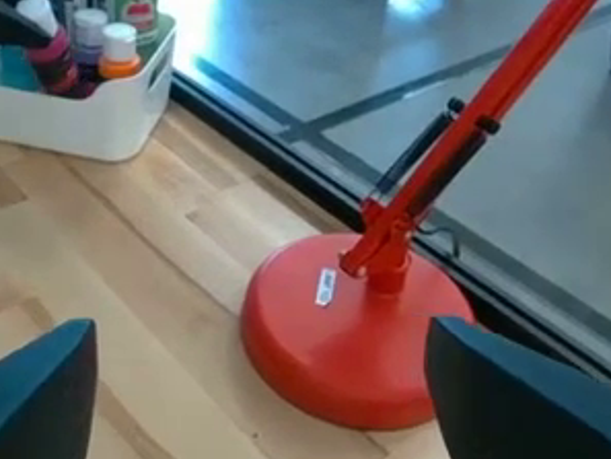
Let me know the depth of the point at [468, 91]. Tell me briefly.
The point at [468, 91] sits about 2.60 m away.
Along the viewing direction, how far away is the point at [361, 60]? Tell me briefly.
The depth is 2.69 m.
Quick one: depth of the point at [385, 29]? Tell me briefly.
2.94 m, roughly.
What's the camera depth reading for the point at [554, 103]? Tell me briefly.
Roughly 2.61 m.
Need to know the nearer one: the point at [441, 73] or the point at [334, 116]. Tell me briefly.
The closer one is the point at [334, 116].
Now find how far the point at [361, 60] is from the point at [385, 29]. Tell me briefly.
Best guess: 0.34 m.
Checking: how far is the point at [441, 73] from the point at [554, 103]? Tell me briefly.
About 0.42 m.
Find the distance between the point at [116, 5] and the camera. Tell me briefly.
About 0.54 m.
